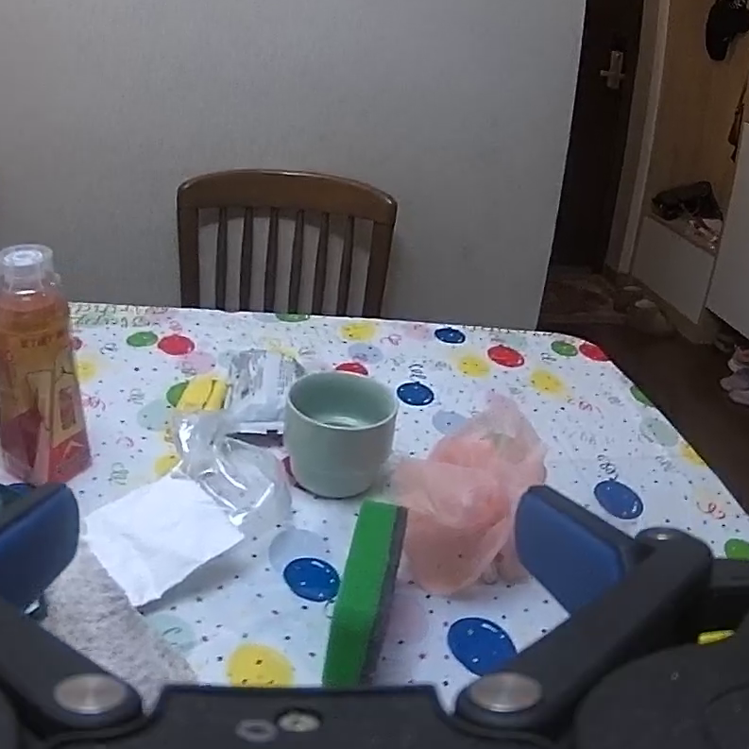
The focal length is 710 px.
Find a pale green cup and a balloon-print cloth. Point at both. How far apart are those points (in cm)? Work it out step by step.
Pale green cup: pixel (325, 451), depth ~ 53.1 cm
Balloon-print cloth: pixel (246, 618), depth ~ 43.3 cm
Gap in the image plane ~ 10.9 cm
Depth gap = 53.1 - 43.3 = 9.8 cm
Total distance = sqrt(gap in the image plane**2 + depth gap**2) = sqrt(10.9**2 + 9.8**2) = 14.7 cm
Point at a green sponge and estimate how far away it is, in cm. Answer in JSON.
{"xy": [362, 605], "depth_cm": 36.3}
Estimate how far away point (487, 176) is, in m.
1.516
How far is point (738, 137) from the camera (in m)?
2.401
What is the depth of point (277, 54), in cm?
137.5
